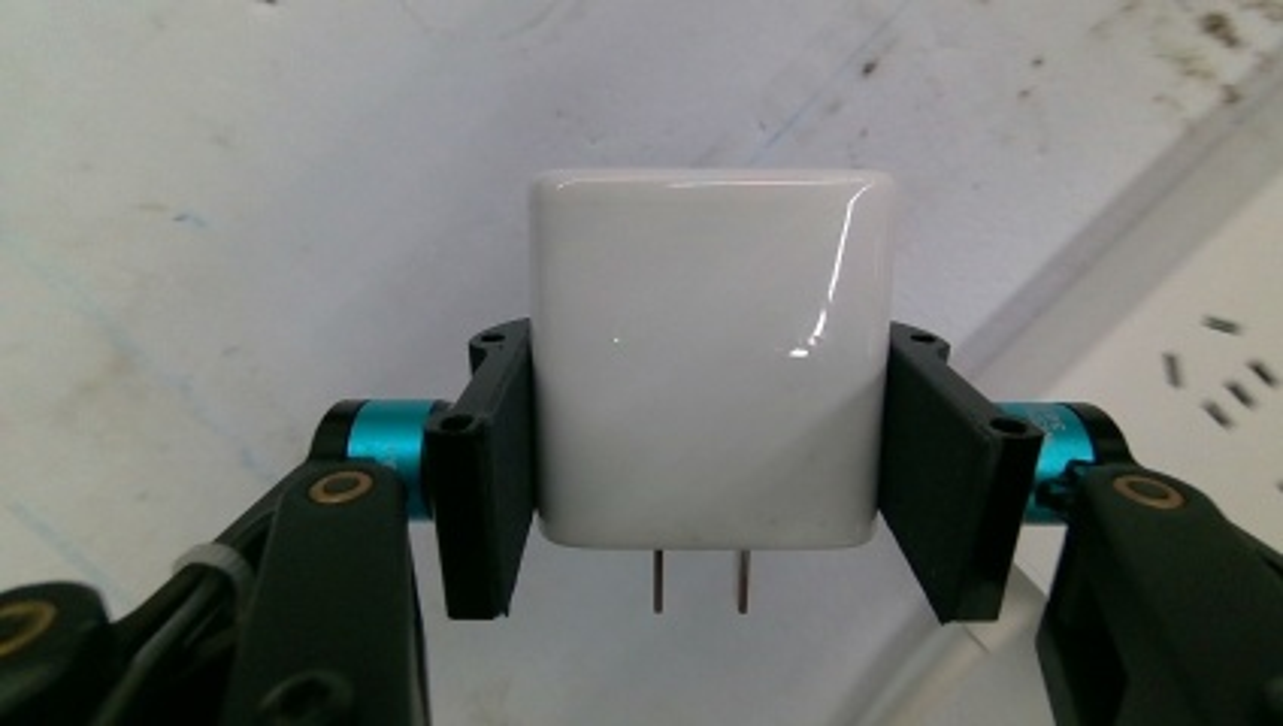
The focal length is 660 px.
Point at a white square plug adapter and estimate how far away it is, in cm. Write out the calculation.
Position in the image: (709, 322)
Edges: (712, 170), (712, 549)
Span in pixels = 549 − 170 = 379 px
Physical span ≈ 5.2 cm
Depth = focal length × physical span ÷ span in pixels = 660 × 5.2 ÷ 379 = 9.1 cm
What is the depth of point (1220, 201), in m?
0.14
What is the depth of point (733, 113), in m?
0.16
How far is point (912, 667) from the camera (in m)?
0.17
